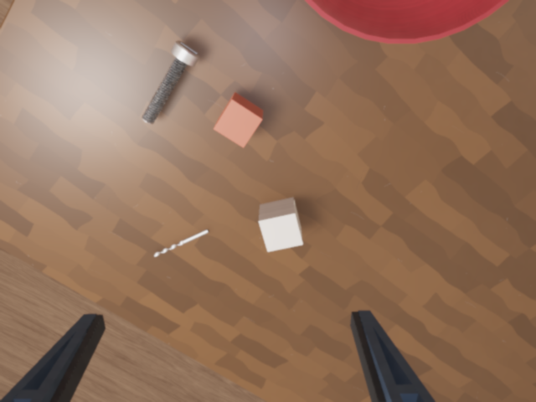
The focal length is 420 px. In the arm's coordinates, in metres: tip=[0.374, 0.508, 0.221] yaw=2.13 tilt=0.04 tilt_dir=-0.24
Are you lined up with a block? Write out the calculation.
Block: at (239, 120)
Going straight down, the gripper lands at: (260, 94)
Offset right in the picture ≈ -0.018 m
Offset up in the picture ≈ -0.015 m
Picture right, in the arm's axes = (cos(yaw), sin(yaw)) = (cos(2.13), sin(2.13)) = (-0.531, 0.848)
Picture up, in the arm's axes = (-sin(yaw), cos(yaw)) = (-0.848, -0.531)
Move = offset right * picture right + offset up * picture up = -0.018 * (-0.531, 0.848) + (-0.015) * (-0.848, -0.531) = (0.022, -0.007) m
New position = tip + move = (0.374, 0.508) + (0.022, -0.007) = (0.396, 0.501) m
Length of the move = sqrt(0.022^2 + (-0.007)^2) = 0.023 m
Lined up (within 0.02 m)? 0.023 >= 0.02, so no
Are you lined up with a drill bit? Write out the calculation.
Drill bit: at (183, 241)
Going straight down, the gripper lands at: (260, 94)
Offset right in the picture ≈ -0.082 m
Offset up in the picture ≈ -0.152 m
Picture right, in the arm's axes = (cos(yaw), sin(yaw)) = (cos(2.13), sin(2.13)) = (-0.531, 0.848)
Picture up, in the arm's axes = (-sin(yaw), cos(yaw)) = (-0.848, -0.531)
Move = offset right * picture right + offset up * picture up = -0.082 * (-0.531, 0.848) + (-0.152) * (-0.848, -0.531) = (0.172, 0.011) m
New position = tip + move = (0.374, 0.508) + (0.172, 0.011) = (0.546, 0.519) m
Length of the move = sqrt(0.172^2 + 0.011^2) = 0.172 m
Lined up (within 0.02 m)? 0.172 >= 0.02, so no
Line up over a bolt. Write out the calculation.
Bolt: at (171, 79)
Going straight down, the gripper lands at: (260, 94)
Offset right in the picture ≈ -0.075 m
Offset up in the picture ≈ 0.016 m
Picture right, in the arm's axes = (cos(yaw), sin(yaw)) = (cos(2.13), sin(2.13)) = (-0.531, 0.848)
Picture up, in the arm's axes = (-sin(yaw), cos(yaw)) = (-0.848, -0.531)
Move = offset right * picture right + offset up * picture up = -0.075 * (-0.531, 0.848) + 0.016 * (-0.848, -0.531) = (0.026, -0.072) m
New position = tip + move = (0.374, 0.508) + (0.026, -0.072) = (0.400, 0.436) m
Length of the move = sqrt(0.026^2 + (-0.072)^2) = 0.077 m
Already lined up (within 0.02 m)? 0.077 >= 0.02, so no
